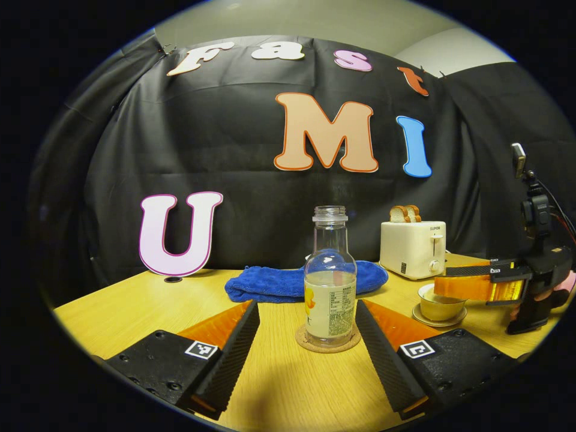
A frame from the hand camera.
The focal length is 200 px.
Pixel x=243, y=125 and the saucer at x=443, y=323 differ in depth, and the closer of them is the saucer at x=443, y=323.
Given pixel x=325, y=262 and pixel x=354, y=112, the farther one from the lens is pixel x=354, y=112.
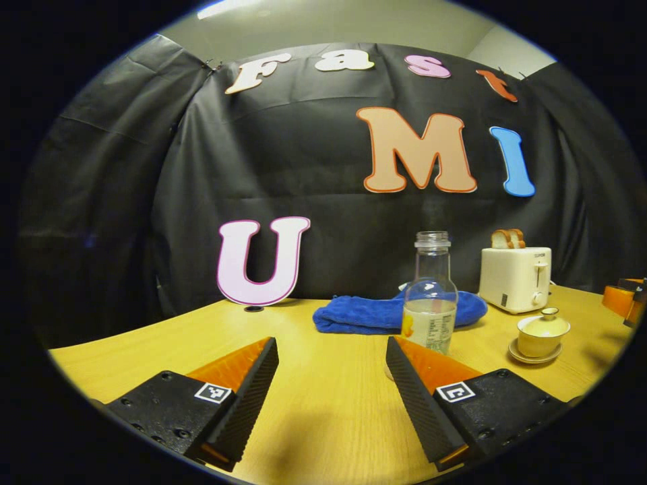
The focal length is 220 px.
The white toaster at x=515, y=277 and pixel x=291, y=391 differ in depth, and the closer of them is pixel x=291, y=391.
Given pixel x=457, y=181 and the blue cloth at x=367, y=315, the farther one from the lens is pixel x=457, y=181.
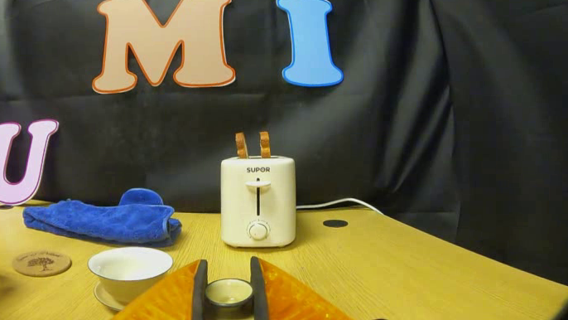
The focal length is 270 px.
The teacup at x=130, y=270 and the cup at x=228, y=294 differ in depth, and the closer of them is the cup.
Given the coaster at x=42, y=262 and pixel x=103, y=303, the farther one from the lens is the coaster at x=42, y=262.
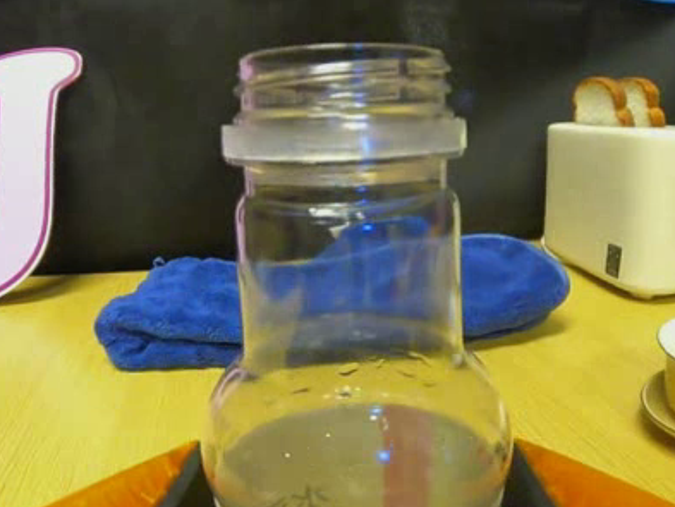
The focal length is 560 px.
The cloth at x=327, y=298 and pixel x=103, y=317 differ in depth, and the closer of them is the cloth at x=327, y=298.
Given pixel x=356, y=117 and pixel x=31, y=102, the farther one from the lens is pixel x=31, y=102.
